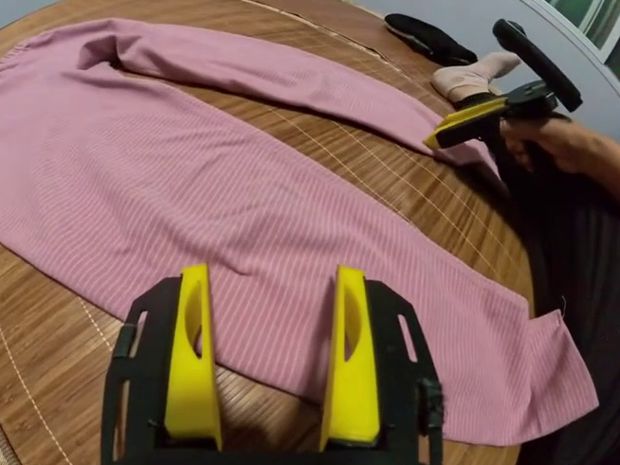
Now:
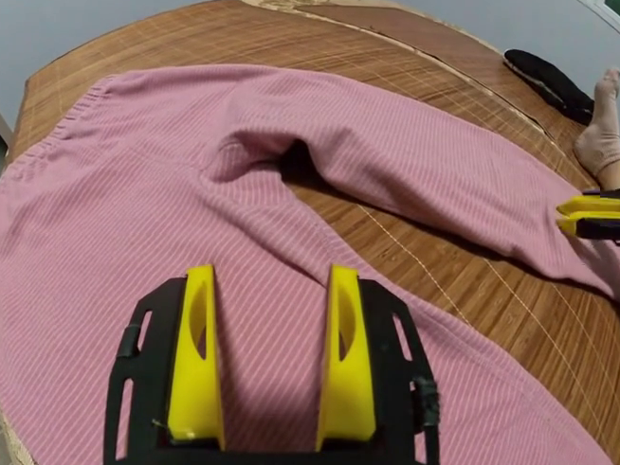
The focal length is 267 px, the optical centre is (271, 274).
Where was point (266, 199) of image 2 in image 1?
[104, 75]
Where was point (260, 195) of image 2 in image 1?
[102, 74]
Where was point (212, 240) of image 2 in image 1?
[71, 95]
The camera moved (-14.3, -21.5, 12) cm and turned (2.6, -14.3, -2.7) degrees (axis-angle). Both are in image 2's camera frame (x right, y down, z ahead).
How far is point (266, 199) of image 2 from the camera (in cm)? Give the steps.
Match in image 1: (104, 75)
Lens distortion: too large to triangulate
Estimated depth ≈ 21.1 cm
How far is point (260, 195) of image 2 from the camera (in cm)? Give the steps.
Match in image 1: (102, 74)
Lens distortion: too large to triangulate
Estimated depth ≈ 21.3 cm
